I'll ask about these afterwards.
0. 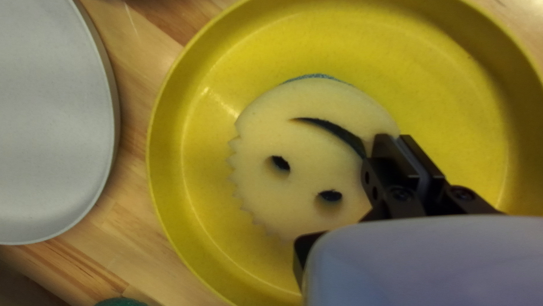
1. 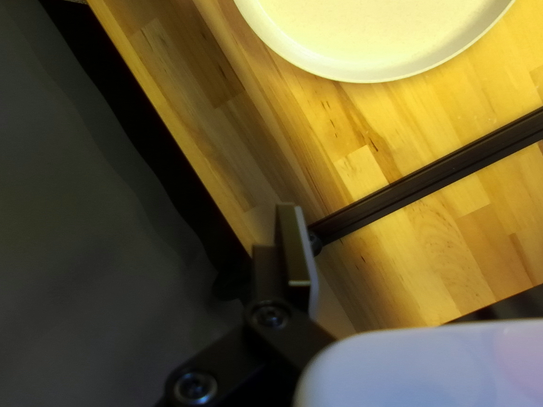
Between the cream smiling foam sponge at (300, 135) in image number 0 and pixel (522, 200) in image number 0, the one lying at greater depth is pixel (522, 200) in image number 0.
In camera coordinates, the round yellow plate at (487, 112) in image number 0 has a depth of 0.181 meters.
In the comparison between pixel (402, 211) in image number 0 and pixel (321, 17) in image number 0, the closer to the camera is pixel (402, 211) in image number 0.
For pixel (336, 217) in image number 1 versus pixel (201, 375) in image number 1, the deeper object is pixel (336, 217) in image number 1.
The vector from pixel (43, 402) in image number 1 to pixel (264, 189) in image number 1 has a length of 0.265 meters.
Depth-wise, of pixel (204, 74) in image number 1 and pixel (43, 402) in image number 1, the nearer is pixel (43, 402) in image number 1.
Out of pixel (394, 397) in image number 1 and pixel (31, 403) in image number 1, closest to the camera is pixel (394, 397) in image number 1.
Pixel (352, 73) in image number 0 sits 0.186 meters from the camera.
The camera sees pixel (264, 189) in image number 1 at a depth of 0.483 meters.
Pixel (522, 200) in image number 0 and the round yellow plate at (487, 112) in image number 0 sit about 0.057 meters from each other.
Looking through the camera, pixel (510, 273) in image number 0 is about 0.064 meters away.
